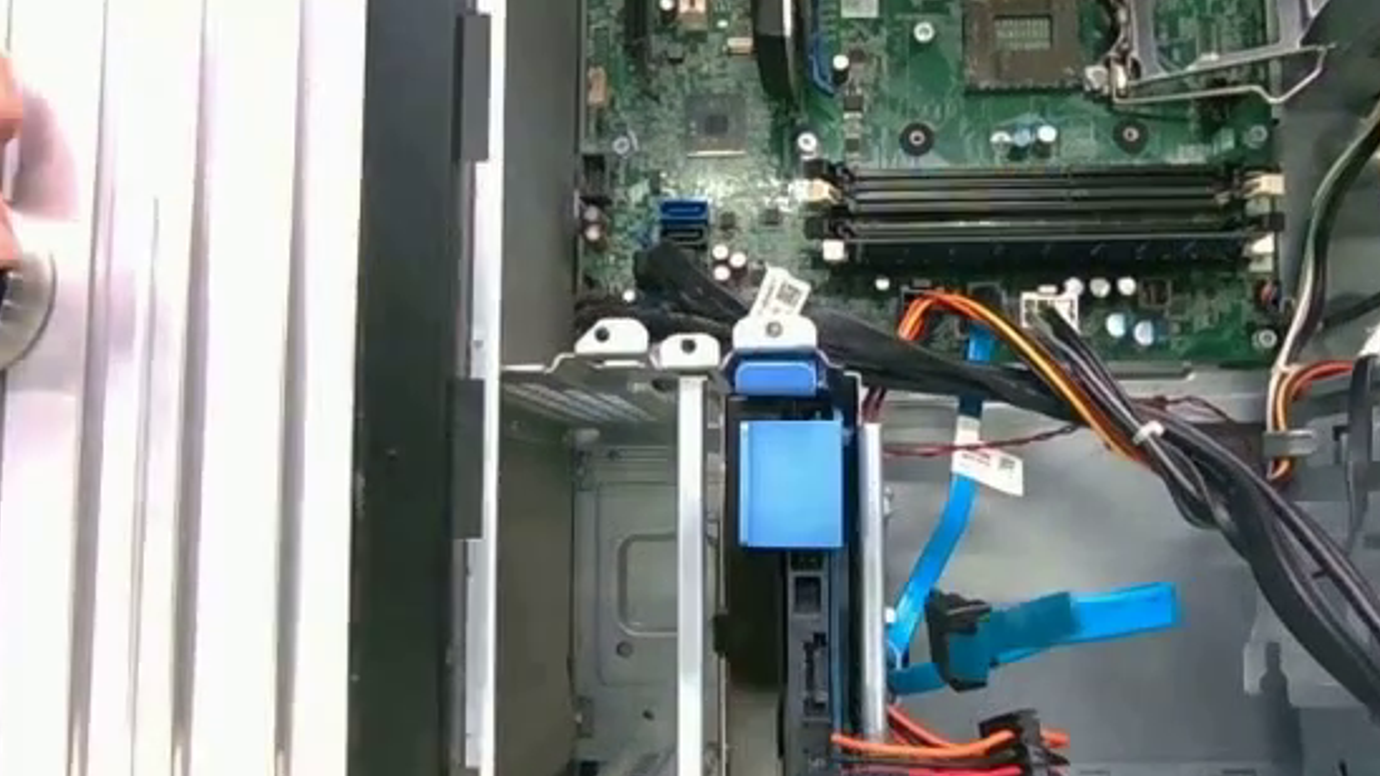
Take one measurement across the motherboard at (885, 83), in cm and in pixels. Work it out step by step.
Real size ~ 23.5 cm
Endpoints: (585, 77), (1272, 93)
Size in the image = sqrt((1272 - 585)**2 + (93 - 77)**2) = 687 px
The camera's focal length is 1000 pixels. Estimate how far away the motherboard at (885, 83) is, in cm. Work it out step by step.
Distance = focal length * real size / size in the image = 1000 * 23.5 / 687 = 34.2 cm
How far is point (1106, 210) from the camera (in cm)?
34.1
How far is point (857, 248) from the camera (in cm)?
32.7
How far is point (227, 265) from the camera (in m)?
0.382
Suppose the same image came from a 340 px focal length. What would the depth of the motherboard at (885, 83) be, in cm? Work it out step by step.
Distance = focal length * real size / size in the image = 340 * 23.5 / 687 = 11.6 cm
